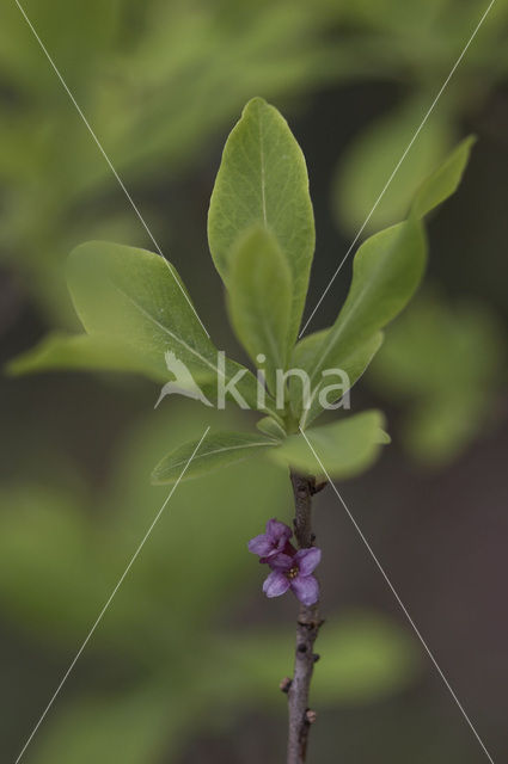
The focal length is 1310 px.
* **the rosette of leaves at (258, 309) grasp width:** 0.087 meters.
* **the young green leaf at (263, 196) width estimate:** 0.018 meters.
* **Euclidean distance the young green leaf at (263, 196) to the rosette of leaves at (258, 309):** 0.033 meters.
* **the green leaf at (138, 322) depth:** 0.239 meters.
